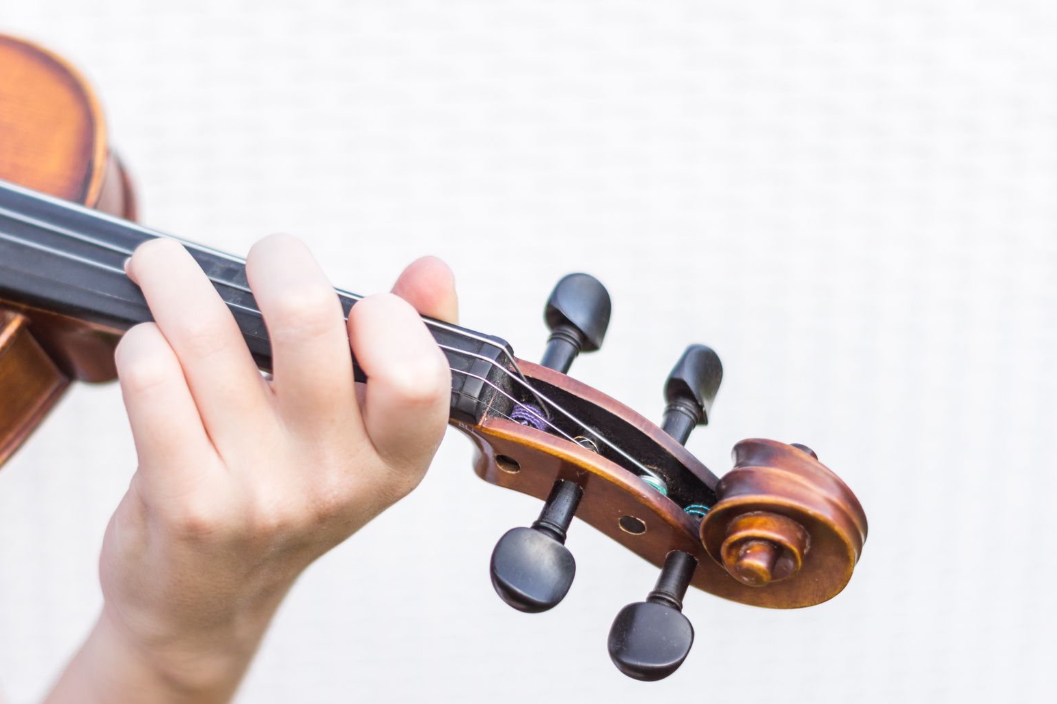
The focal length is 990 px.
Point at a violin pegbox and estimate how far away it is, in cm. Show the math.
Position in the image: (655, 494)
Edges: (492, 398), (835, 593)
Apparent span = sqrt((835 - 492)**2 + (593 - 398)**2) = 395 px
Real span ~ 10.2 cm
Depth = focal length * real span / apparent span = 990 * 10.2 / 395 = 25.6 cm
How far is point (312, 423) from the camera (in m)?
0.234
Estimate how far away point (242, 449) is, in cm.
23.7
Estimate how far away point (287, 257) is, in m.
0.234
